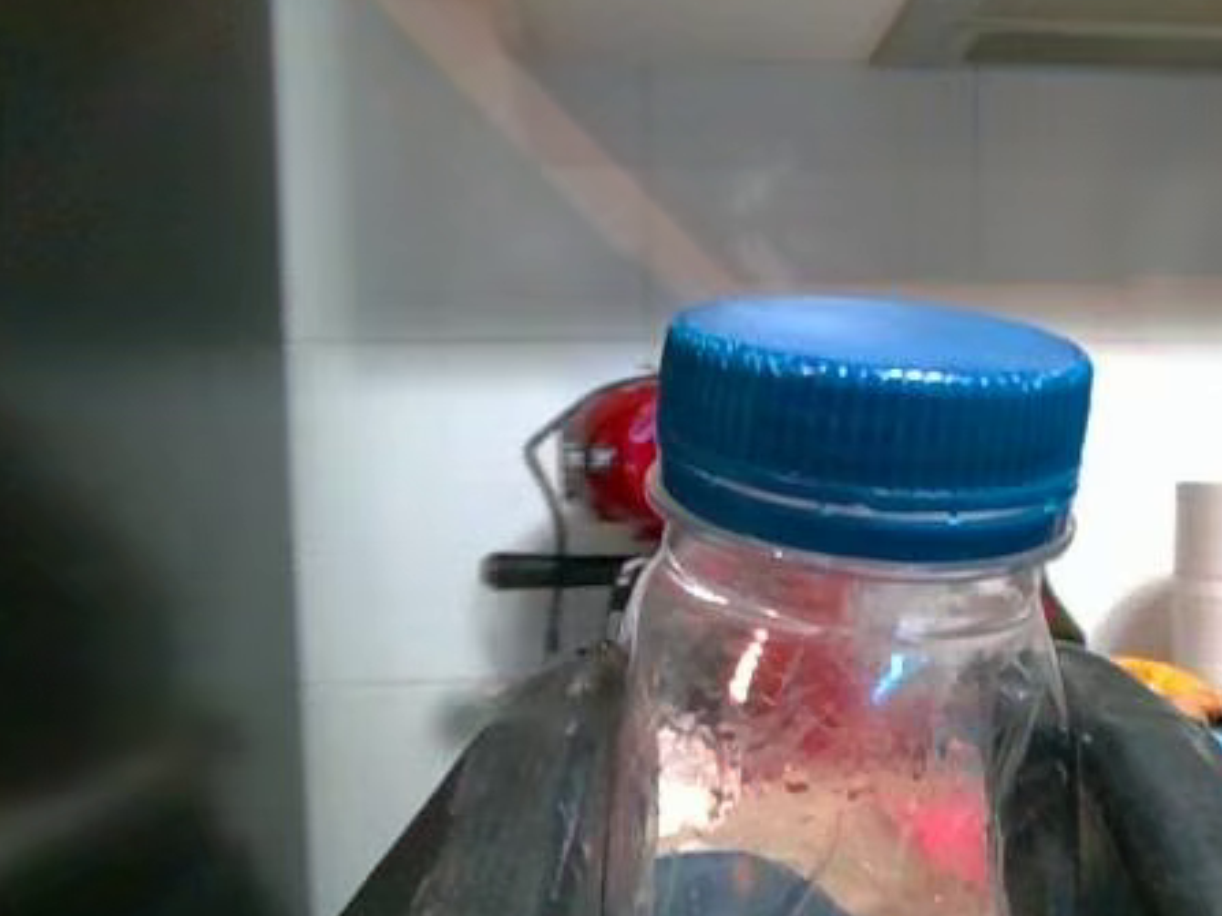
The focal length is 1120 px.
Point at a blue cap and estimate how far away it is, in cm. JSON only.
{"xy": [870, 419], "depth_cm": 6.9}
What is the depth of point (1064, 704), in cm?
8.7
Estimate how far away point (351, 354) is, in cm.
86.6
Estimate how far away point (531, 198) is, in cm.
88.0
